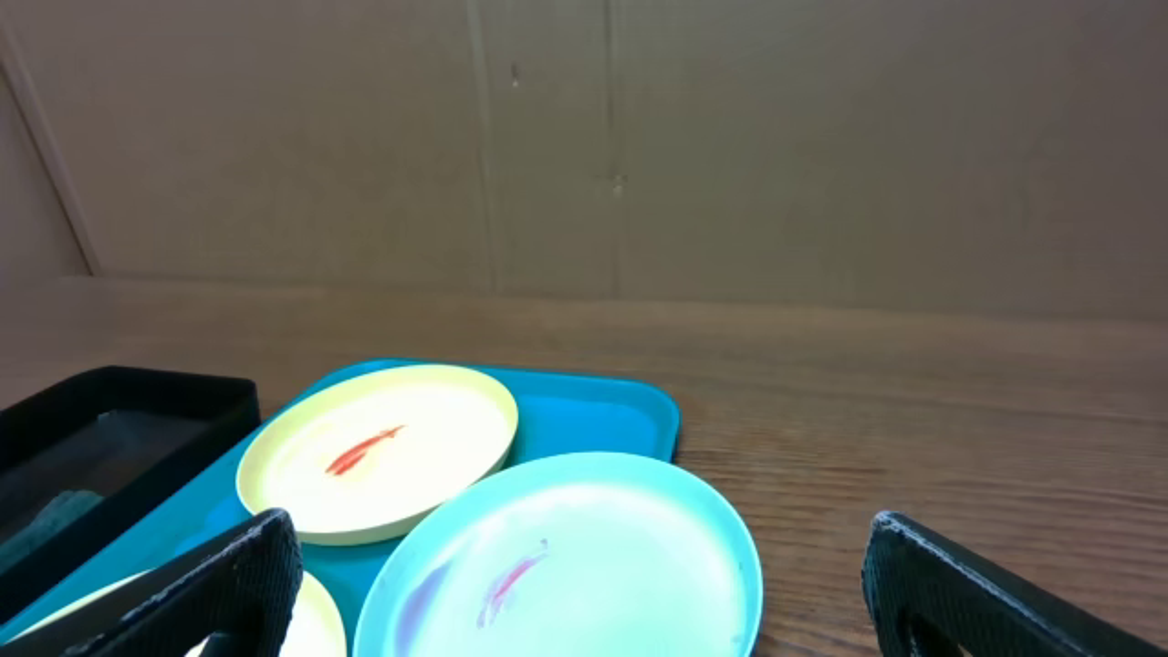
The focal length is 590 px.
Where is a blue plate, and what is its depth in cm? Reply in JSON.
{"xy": [586, 557], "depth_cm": 31.0}
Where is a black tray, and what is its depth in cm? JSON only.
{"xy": [115, 435], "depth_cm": 47.0}
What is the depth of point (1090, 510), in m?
0.325
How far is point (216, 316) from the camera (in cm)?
69.6
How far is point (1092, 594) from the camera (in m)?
0.279
